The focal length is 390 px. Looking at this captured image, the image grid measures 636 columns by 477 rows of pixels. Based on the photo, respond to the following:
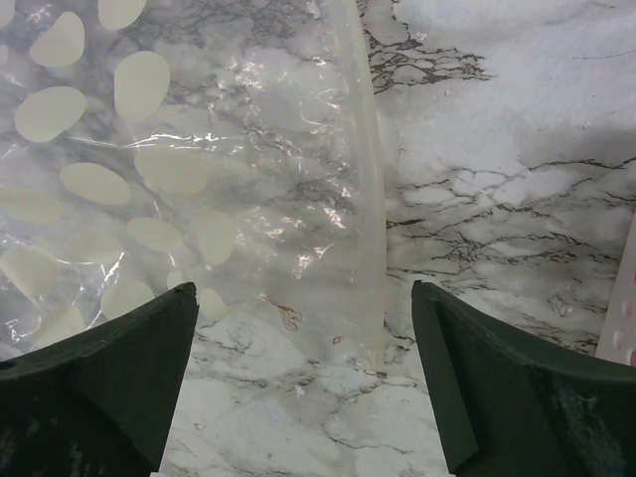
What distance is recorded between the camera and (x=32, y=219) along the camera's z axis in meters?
0.196

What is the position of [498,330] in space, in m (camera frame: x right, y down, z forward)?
(0.043, 0.021, 0.093)

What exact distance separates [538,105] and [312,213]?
12.2cm

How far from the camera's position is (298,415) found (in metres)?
0.260

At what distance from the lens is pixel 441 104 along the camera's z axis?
18.6cm

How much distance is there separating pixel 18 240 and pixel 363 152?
19.6 centimetres

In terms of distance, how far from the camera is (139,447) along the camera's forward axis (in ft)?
0.328

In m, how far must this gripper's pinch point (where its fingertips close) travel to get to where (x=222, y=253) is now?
0.059

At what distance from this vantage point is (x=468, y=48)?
0.177 meters

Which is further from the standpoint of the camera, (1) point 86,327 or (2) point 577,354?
(1) point 86,327

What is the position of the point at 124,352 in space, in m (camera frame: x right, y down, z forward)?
(-0.047, 0.027, 0.093)

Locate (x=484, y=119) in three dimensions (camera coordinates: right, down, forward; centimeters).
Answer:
(7.7, -5.7, 18.2)

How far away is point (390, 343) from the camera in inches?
8.89

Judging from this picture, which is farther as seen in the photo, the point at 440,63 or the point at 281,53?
the point at 281,53

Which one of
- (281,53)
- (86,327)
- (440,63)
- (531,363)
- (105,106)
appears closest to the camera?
(531,363)

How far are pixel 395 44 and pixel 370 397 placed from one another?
7.79 inches

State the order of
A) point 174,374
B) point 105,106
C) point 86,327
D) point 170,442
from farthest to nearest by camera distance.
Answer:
point 170,442 → point 86,327 → point 105,106 → point 174,374

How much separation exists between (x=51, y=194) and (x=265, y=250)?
0.368 feet

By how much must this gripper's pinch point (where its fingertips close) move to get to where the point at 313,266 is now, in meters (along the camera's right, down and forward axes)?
(0.001, -0.005, 0.080)

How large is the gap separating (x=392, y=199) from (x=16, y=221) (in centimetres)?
19.4

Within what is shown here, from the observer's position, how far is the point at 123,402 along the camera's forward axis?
3.65 inches

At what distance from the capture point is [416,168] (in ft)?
0.647

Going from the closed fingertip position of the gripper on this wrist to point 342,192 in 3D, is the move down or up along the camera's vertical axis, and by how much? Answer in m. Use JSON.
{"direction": "up", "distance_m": 0.046}

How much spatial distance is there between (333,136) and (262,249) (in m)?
0.080

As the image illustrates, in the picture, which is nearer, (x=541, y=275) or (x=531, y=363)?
(x=531, y=363)

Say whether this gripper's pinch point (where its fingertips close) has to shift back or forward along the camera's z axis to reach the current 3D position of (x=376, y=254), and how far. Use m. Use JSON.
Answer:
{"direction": "forward", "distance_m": 0.066}

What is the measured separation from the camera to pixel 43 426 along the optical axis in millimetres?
66
